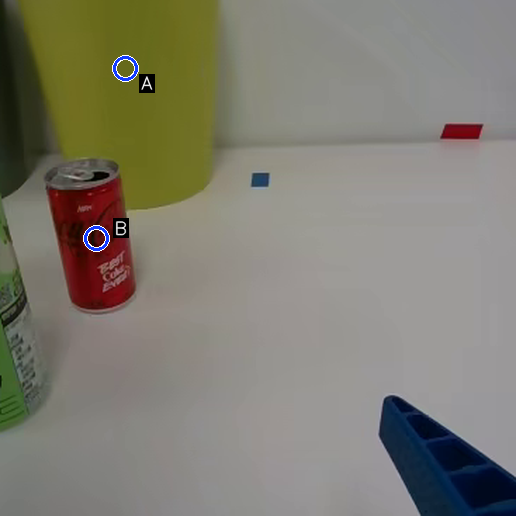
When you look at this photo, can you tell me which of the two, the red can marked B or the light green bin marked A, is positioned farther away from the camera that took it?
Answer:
The light green bin
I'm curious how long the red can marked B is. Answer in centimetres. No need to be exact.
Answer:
11 centimeters
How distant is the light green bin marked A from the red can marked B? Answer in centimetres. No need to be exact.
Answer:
18 centimeters
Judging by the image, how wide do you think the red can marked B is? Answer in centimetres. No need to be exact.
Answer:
5 centimeters
